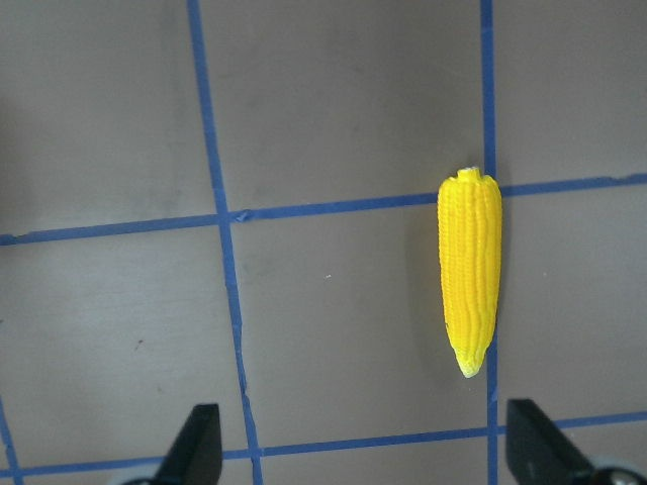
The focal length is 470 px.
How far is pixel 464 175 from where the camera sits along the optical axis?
0.381 meters

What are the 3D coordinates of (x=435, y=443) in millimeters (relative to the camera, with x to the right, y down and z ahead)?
(111, 200, 471)

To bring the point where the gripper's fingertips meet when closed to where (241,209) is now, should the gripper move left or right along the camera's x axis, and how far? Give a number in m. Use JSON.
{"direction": "left", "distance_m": 0.086}

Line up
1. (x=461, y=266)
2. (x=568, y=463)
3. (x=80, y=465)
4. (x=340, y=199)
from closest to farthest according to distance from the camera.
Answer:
1. (x=568, y=463)
2. (x=461, y=266)
3. (x=340, y=199)
4. (x=80, y=465)

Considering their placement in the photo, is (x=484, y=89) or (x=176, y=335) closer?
(x=484, y=89)

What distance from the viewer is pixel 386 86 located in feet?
1.287

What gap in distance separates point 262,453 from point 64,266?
262 mm

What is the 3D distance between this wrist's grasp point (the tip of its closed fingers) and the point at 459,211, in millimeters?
248

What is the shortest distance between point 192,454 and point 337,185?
31.5cm

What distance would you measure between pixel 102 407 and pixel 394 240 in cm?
32.6

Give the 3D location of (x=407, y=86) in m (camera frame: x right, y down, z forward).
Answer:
(0.069, -0.132, 0.393)

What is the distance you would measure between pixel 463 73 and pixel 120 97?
0.287 m

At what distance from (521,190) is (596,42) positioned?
5.23 inches

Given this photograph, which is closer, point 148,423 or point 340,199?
point 340,199

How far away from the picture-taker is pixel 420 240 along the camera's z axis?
423 mm

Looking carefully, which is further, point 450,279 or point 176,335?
point 176,335

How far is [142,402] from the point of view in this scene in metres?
0.457

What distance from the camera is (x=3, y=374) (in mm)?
449

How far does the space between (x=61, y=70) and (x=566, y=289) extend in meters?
0.483

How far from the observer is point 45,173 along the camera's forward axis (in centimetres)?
40.6

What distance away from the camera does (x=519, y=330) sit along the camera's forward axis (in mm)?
444

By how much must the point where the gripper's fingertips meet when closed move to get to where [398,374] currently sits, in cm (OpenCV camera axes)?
(5.9, 6.8, 29.3)

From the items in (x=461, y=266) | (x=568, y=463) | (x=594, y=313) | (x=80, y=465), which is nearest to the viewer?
(x=568, y=463)

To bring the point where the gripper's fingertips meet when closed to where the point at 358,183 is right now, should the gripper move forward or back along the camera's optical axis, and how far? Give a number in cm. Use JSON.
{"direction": "forward", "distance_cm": 25.0}

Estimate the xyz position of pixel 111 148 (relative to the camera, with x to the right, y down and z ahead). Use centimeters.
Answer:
(-18.3, -8.3, 40.2)

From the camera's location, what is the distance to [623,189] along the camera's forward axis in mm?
414

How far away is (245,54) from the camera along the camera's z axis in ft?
1.265
